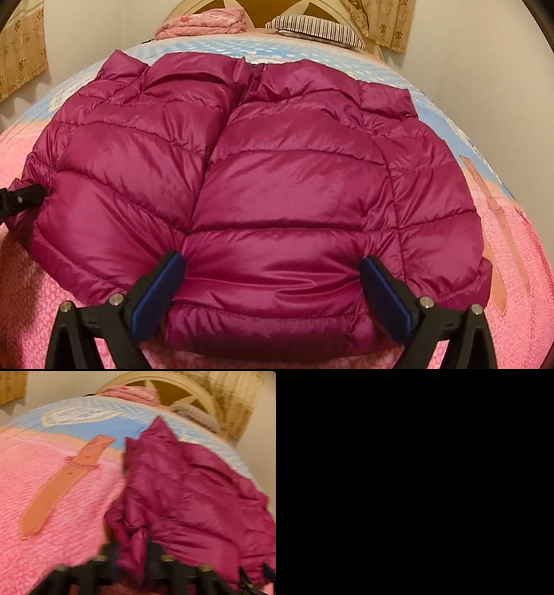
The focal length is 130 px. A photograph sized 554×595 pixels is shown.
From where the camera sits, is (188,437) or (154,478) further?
(188,437)

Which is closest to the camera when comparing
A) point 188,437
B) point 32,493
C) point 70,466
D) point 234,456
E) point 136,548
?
point 136,548

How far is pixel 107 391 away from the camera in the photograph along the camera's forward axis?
1.064m

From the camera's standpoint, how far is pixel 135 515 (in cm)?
11.4

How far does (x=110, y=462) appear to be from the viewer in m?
0.230

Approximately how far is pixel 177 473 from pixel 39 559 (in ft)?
0.650

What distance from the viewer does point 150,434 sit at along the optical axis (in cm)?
21.6

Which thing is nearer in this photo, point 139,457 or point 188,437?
point 139,457

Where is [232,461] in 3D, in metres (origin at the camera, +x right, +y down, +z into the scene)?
(0.515, -0.137, 0.566)

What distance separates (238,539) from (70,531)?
21.7cm

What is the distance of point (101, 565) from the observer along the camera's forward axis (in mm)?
65

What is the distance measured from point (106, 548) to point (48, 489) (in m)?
0.126

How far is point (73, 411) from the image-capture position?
1.483 feet

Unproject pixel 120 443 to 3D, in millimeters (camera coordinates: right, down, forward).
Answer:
(-40, -95, 294)

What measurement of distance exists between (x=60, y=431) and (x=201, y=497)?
358 millimetres

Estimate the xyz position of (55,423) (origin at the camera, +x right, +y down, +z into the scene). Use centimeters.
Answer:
(-25.9, -20.4, 32.3)

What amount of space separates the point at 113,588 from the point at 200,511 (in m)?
0.129

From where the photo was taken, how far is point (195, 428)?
80.5 centimetres

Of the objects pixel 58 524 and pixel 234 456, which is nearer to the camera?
pixel 58 524

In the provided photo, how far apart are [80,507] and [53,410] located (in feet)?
1.991

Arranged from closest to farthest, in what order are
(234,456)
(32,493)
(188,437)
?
(32,493) → (188,437) → (234,456)

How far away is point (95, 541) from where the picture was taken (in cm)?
11.7

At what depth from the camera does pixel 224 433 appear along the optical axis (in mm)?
1364
